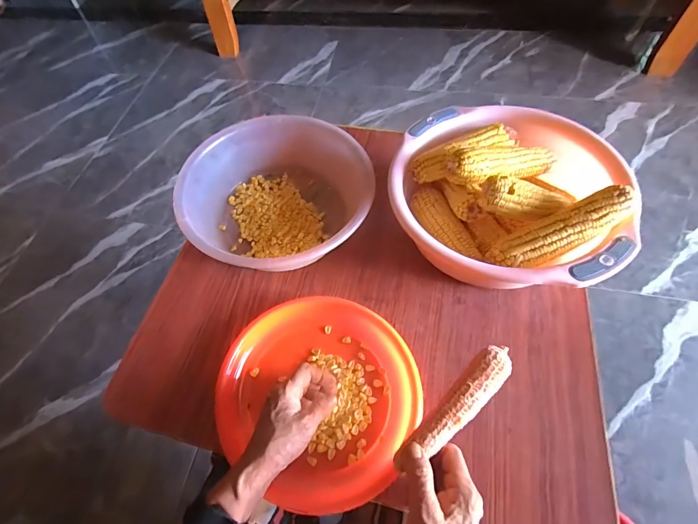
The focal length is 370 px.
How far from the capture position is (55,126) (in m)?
1.203

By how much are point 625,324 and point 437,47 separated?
47.60 inches

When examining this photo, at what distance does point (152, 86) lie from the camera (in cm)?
141.9

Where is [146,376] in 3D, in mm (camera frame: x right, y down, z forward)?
(-255, 144, 451)

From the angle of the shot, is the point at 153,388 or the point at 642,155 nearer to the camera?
the point at 153,388

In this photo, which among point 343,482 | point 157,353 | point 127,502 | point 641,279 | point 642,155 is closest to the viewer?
point 343,482

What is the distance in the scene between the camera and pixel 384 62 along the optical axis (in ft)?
4.993

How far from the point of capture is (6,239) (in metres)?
0.986

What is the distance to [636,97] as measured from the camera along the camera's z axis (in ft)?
4.759

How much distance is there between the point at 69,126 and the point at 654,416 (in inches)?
73.96

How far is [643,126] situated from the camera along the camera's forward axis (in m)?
1.385

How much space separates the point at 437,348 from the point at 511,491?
0.162 meters

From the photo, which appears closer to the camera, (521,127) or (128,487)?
(521,127)

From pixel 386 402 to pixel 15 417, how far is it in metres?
1.019

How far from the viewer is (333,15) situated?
1684mm

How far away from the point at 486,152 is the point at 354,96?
1.063m

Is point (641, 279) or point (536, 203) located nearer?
point (536, 203)

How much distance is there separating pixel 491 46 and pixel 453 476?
1732mm

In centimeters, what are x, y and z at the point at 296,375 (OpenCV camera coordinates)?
(-6.0, 12.5, 41.1)

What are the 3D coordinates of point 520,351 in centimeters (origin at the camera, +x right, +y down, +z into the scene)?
(21.0, 11.1, 49.1)

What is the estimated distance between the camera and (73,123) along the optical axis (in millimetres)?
1222

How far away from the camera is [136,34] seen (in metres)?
1.596

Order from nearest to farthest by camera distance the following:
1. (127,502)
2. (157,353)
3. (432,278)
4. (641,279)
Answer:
1. (157,353)
2. (432,278)
3. (127,502)
4. (641,279)
